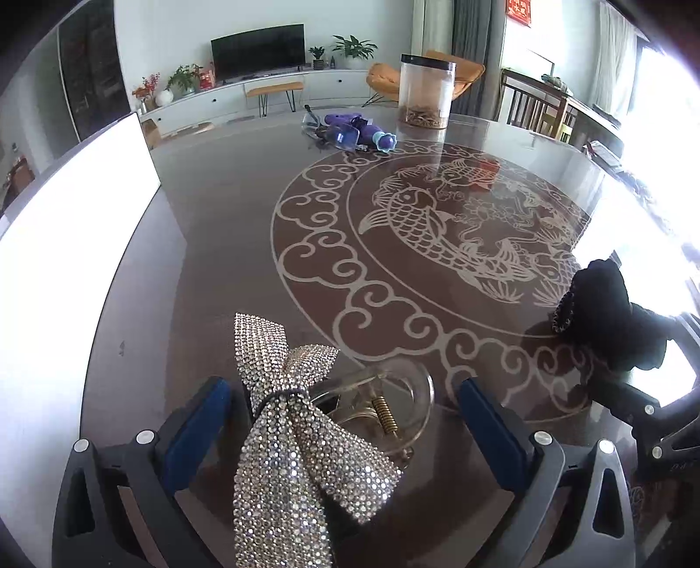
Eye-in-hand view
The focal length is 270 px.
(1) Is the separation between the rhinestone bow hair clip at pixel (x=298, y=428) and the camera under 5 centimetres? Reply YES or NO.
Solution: NO
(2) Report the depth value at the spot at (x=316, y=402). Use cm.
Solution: 10.7 centimetres
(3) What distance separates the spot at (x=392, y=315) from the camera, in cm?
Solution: 14.0 centimetres
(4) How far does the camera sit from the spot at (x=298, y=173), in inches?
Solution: 9.2 inches
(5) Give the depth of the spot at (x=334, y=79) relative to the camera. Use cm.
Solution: 192.2 centimetres
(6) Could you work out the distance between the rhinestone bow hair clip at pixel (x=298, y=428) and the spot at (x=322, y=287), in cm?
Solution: 8.8 centimetres
